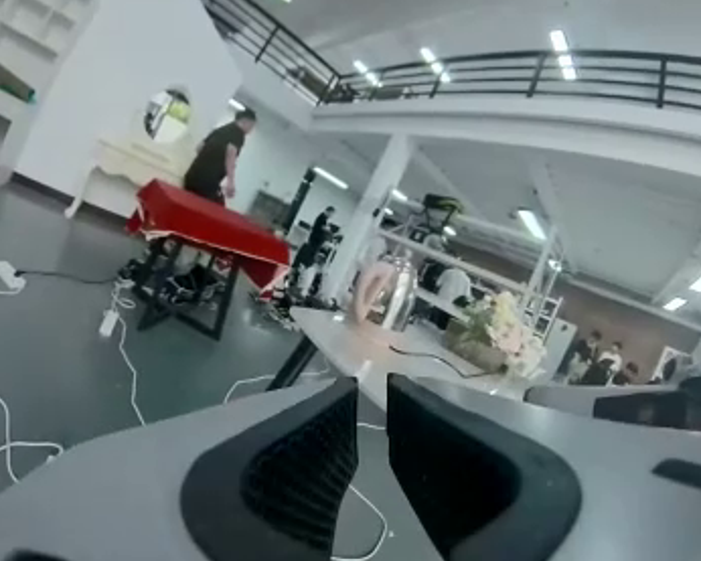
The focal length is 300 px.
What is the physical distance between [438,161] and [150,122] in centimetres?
390.9

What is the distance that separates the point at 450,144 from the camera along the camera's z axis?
311.3 centimetres

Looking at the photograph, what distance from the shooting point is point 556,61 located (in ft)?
7.851

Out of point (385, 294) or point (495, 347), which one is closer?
point (385, 294)

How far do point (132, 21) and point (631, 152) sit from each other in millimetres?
4547

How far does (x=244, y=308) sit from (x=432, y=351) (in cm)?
203.7

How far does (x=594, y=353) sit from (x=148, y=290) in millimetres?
7364

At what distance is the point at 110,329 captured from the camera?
1353 millimetres

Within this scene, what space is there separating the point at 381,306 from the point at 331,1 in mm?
7984

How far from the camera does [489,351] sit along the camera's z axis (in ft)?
3.075

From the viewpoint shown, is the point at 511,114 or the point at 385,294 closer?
the point at 385,294

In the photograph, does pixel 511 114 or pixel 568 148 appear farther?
pixel 511 114

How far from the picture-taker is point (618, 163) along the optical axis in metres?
1.813

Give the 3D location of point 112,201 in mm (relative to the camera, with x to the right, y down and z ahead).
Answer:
(-2464, -723, 2664)

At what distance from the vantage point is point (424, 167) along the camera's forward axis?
4.431 metres

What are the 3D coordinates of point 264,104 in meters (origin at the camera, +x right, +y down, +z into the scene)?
(-1.445, -2.830, 4.392)

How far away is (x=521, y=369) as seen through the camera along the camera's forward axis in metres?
0.903

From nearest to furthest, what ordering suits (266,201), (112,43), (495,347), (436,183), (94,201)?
(495,347) → (112,43) → (94,201) → (436,183) → (266,201)

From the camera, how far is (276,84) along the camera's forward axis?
4298 millimetres

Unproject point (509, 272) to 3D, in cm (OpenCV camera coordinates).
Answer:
(387.4, -11.3, 701.1)

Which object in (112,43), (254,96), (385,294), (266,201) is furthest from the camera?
(266,201)

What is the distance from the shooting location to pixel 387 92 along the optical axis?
4559 mm

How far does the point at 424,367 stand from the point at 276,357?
5.112ft
